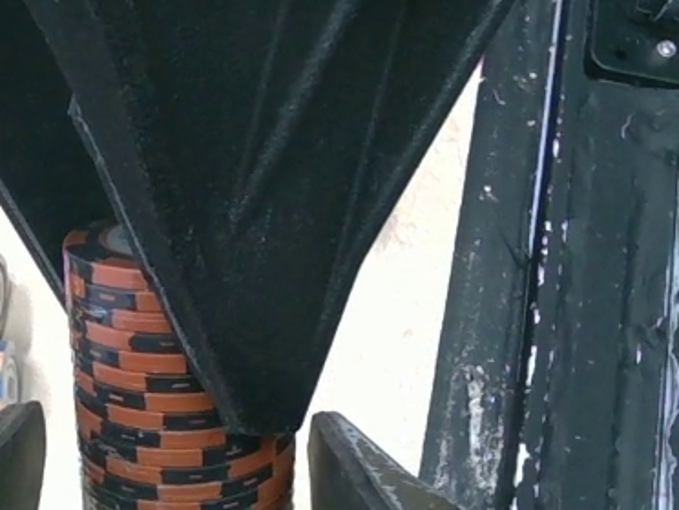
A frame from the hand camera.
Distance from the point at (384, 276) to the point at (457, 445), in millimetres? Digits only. 84
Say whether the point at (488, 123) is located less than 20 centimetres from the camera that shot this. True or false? false
